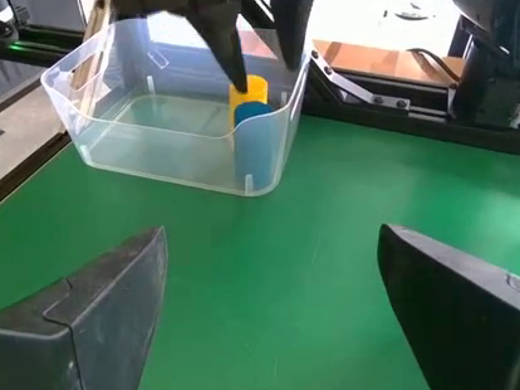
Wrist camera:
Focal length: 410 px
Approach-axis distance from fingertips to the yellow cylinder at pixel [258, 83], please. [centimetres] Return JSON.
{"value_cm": 23}
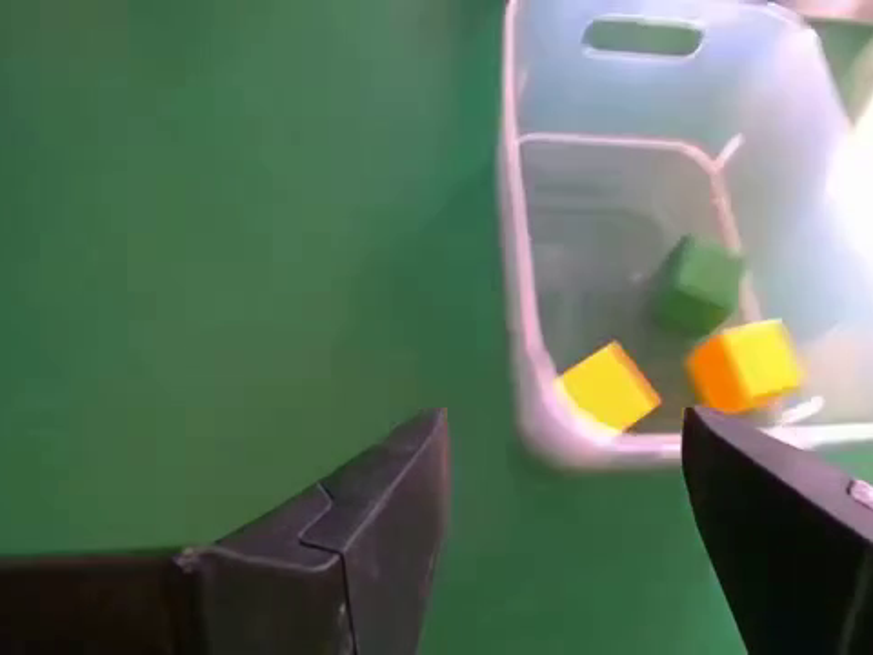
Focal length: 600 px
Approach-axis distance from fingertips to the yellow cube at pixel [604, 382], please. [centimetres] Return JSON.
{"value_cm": 11}
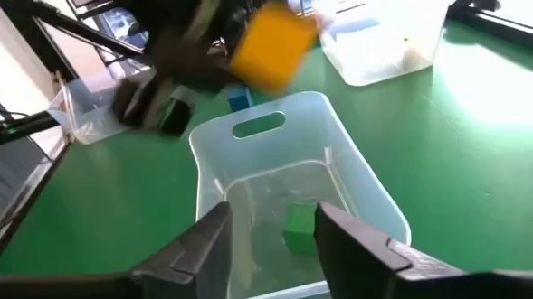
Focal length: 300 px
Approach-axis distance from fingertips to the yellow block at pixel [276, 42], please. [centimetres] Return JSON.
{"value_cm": 5}
